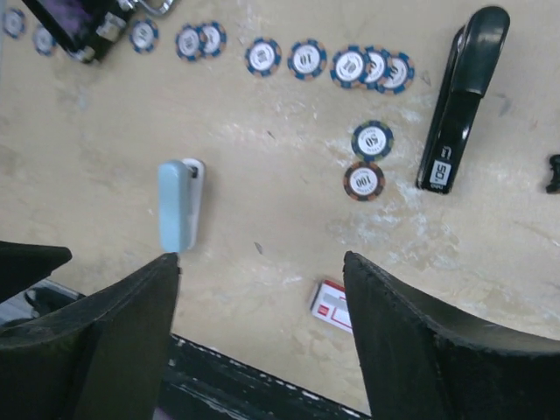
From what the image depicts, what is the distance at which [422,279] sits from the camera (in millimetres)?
376

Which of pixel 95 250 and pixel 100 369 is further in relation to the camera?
pixel 95 250

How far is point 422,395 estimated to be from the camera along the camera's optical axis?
81mm

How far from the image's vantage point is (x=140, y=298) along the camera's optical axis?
4.12 inches

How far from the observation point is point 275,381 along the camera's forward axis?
43.2 centimetres

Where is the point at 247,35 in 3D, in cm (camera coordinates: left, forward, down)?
(3.6, 40.4, -18.6)

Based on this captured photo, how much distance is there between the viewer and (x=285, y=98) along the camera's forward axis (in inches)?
15.72

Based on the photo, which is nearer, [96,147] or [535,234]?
[535,234]

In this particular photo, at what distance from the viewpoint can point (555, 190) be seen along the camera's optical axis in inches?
12.80

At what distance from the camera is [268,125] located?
1.337 ft

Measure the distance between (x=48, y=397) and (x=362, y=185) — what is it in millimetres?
347

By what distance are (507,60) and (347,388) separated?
353mm

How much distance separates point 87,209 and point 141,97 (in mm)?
167

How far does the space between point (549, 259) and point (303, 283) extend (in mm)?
227

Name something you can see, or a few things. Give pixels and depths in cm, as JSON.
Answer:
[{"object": "stapler", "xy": [462, 98], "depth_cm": 30.2}]

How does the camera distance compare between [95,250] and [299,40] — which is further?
[95,250]

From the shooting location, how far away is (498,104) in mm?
343

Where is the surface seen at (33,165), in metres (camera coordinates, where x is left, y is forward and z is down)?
(0.346, 0.514, -0.062)
